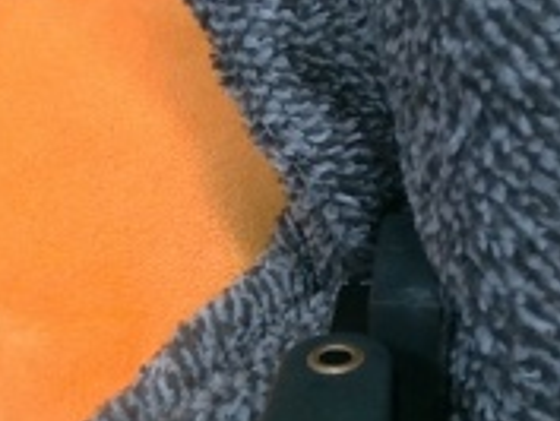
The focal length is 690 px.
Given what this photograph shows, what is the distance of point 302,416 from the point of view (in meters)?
0.065

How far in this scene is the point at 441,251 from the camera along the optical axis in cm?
7.7

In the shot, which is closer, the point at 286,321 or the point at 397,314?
the point at 397,314

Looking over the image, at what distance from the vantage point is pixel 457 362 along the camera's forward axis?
0.076 meters

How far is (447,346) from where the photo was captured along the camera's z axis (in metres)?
0.077

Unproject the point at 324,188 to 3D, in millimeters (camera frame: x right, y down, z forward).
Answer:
(6, -3, 96)

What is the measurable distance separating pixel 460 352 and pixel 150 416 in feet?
0.133

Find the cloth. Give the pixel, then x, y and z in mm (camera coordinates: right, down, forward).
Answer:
(504,33), at (23, -18, 67)

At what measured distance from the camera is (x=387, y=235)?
0.090 meters

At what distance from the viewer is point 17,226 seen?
138mm

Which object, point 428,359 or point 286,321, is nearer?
point 428,359

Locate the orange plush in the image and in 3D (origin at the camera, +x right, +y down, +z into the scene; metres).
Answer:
[30, 219], at (-0.044, 0.002, 0.137)

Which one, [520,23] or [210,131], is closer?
[520,23]

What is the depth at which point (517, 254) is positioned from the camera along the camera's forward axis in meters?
0.071

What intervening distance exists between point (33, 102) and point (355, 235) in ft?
0.221

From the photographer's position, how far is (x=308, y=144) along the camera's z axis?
95mm

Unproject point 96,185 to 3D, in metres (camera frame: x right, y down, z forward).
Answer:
(-0.033, -0.005, 0.137)
